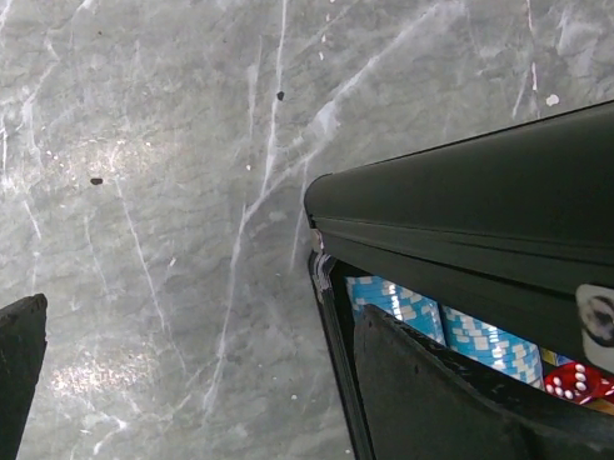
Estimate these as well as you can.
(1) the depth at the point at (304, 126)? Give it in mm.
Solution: About 282mm
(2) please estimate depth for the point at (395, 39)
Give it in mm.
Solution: About 289mm
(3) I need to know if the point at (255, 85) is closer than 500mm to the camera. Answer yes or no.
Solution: Yes
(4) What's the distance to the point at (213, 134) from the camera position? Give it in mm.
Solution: About 273mm
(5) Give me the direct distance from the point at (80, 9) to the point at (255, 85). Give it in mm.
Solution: About 94mm
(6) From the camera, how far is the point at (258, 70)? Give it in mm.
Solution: About 275mm
